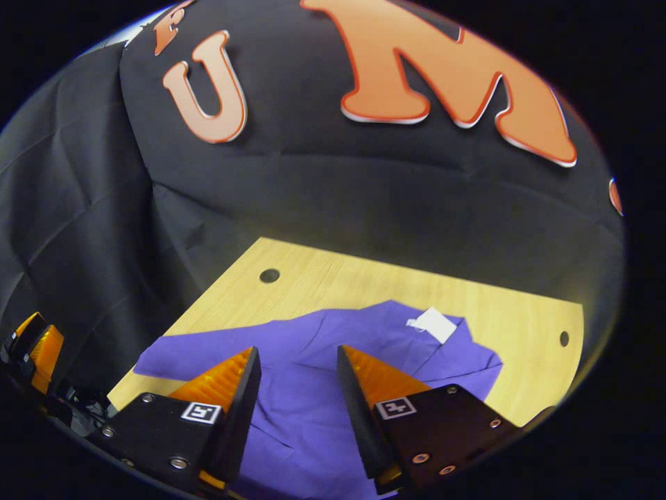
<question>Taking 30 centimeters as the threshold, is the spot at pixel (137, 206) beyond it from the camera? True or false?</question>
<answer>True</answer>
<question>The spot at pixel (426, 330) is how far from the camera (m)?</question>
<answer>The camera is 0.396 meters from the spot at pixel (426, 330).</answer>
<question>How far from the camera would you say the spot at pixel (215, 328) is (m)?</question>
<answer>It's roughly 0.404 meters from the lens.</answer>
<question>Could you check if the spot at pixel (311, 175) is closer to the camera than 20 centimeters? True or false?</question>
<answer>False</answer>
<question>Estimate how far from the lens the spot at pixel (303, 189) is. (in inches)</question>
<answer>Estimated at 17.0 inches.</answer>
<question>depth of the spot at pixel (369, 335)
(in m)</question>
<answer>The spot at pixel (369, 335) sits about 0.391 meters away.</answer>
